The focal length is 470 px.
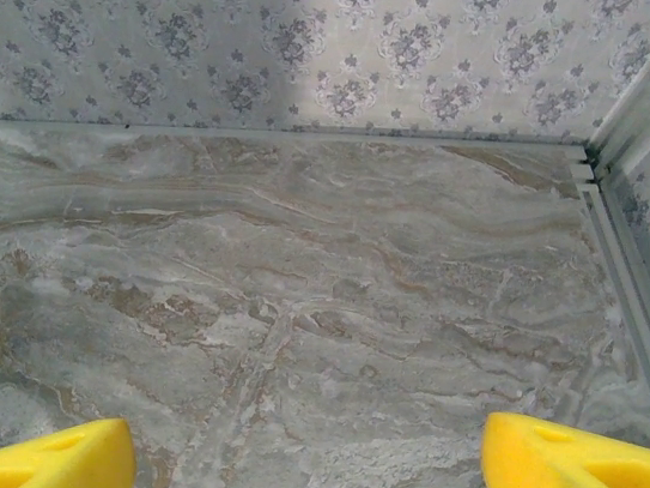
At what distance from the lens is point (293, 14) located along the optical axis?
17.49 inches

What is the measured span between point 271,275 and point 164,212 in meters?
0.130

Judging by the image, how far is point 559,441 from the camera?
7.8cm

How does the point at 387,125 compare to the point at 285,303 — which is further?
the point at 387,125

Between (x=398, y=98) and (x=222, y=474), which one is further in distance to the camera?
(x=398, y=98)

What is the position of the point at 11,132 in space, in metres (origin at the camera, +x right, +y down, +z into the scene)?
(-0.354, -0.126, 0.512)

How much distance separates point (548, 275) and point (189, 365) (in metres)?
0.339

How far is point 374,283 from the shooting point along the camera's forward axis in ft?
1.422

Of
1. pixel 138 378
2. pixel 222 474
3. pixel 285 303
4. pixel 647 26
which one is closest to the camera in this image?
pixel 222 474

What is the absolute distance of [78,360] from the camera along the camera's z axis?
14.79 inches

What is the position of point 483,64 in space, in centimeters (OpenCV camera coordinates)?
(16.0, -18.2, 48.7)

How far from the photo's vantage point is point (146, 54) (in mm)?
476

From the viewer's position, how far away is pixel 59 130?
1.700 ft

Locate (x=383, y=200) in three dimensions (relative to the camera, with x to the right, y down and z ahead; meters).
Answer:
(0.060, -0.044, 0.487)

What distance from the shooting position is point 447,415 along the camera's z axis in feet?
1.218

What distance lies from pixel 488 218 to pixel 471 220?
0.74 inches

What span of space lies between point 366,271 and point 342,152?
0.497ft

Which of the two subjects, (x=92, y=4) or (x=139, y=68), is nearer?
(x=92, y=4)

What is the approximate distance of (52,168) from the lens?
1.597 feet

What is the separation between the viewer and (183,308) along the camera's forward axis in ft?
1.338

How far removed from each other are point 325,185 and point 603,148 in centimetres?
33.4

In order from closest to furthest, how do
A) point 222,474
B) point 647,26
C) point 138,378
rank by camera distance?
point 222,474, point 138,378, point 647,26

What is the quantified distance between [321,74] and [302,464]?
37.5cm
